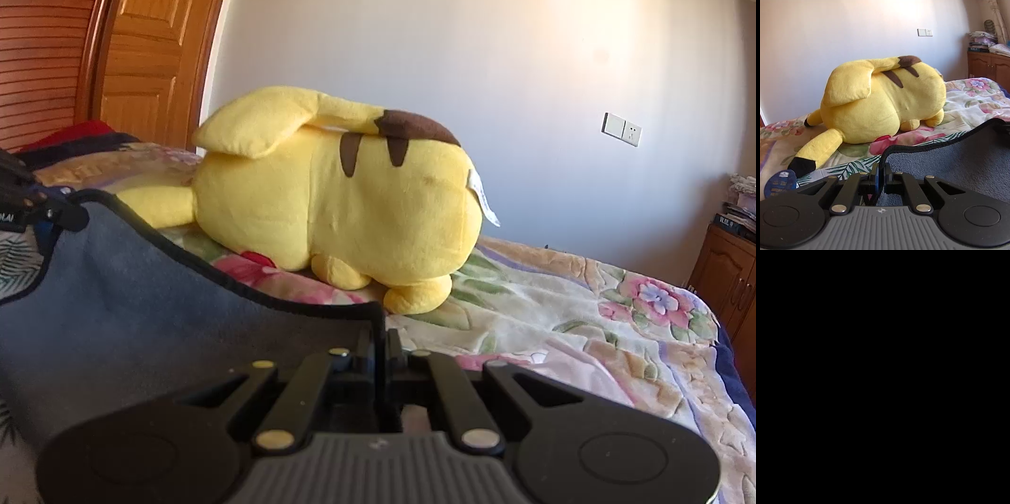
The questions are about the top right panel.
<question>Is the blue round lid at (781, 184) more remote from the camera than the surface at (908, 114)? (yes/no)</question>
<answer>No</answer>
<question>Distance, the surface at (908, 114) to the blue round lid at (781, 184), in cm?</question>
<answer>34.0</answer>
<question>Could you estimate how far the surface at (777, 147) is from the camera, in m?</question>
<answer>0.379</answer>
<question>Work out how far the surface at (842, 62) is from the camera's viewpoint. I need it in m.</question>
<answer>1.190</answer>
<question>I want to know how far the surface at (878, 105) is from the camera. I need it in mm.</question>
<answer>352</answer>
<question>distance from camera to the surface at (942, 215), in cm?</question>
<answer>5.0</answer>
